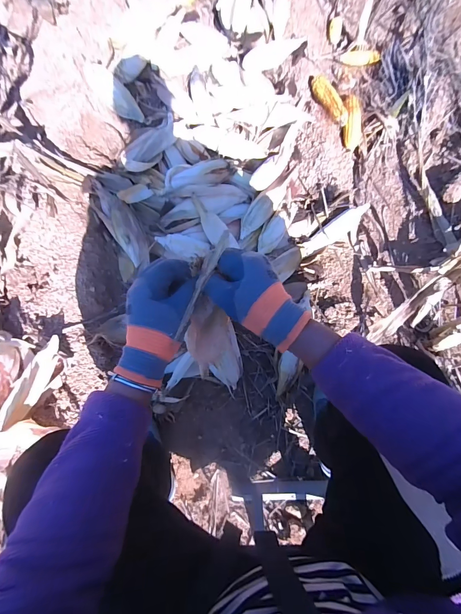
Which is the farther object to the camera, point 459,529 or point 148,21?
point 148,21

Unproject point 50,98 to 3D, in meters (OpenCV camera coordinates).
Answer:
(-0.536, -0.621, 0.918)

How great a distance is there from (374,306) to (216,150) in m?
0.615

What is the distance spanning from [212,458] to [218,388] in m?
0.169

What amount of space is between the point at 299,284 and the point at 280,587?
23.83 inches

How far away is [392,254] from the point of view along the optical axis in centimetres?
83.5

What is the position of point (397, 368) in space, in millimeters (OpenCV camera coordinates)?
(158, 59, 293)

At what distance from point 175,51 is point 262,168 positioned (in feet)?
1.883

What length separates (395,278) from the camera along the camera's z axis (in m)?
0.818

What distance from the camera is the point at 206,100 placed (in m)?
0.902

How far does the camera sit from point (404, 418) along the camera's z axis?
0.279m

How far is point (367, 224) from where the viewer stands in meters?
0.840

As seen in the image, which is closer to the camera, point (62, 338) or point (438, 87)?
point (62, 338)

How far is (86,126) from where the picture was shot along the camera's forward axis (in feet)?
2.934

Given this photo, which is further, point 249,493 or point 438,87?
point 438,87

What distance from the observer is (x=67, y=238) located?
2.601 ft

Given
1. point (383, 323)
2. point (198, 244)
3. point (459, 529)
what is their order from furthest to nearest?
point (198, 244), point (383, 323), point (459, 529)

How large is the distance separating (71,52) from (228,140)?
568 mm

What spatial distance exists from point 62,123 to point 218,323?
871 millimetres

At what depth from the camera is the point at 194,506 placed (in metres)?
0.723

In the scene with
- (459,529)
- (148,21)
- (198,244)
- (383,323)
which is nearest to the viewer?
(459,529)

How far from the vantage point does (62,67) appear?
3.050ft

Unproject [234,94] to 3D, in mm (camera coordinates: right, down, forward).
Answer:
(12, -632, 916)
